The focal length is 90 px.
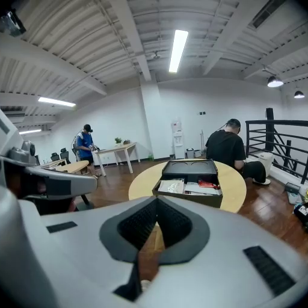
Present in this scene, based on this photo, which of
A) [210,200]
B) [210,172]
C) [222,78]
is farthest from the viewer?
[222,78]

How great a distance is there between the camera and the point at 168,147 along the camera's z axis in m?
3.034

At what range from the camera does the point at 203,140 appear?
283.0 cm

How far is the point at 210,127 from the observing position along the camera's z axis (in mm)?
2704

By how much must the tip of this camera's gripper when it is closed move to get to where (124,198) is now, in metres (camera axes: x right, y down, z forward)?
(-0.503, 0.717, 1.349)

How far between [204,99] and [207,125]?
886 mm

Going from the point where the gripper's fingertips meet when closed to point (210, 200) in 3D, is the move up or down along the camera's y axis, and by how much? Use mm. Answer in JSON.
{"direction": "down", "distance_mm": 94}

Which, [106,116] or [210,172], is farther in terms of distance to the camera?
[106,116]

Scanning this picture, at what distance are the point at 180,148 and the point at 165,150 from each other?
49.0cm

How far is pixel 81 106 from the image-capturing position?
2.973m

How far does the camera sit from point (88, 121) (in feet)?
10.242

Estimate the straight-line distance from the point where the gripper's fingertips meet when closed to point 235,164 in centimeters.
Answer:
120.6

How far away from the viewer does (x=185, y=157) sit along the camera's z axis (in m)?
2.855

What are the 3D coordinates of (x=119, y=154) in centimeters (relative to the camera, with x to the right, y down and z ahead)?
(-128.5, 1.3, 332.3)

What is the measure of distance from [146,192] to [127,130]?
301.9cm

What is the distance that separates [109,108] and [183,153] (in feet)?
9.912

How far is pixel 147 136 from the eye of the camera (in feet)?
10.193

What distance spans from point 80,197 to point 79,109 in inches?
141.73

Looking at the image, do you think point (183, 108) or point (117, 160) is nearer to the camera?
point (183, 108)

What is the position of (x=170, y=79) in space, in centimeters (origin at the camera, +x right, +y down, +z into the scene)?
(51.5, -244.4, 246.4)

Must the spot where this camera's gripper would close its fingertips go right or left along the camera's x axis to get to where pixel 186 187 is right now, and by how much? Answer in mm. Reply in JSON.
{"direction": "right", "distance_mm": 134}

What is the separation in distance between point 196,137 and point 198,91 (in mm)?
1604

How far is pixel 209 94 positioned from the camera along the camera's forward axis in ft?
8.029

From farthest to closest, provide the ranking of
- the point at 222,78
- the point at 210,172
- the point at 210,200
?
the point at 222,78 → the point at 210,172 → the point at 210,200

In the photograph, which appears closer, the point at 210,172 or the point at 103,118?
the point at 210,172

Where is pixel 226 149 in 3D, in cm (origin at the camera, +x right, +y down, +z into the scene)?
(83.0, -5.0, 88.6)

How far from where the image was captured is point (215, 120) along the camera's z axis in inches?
103.31
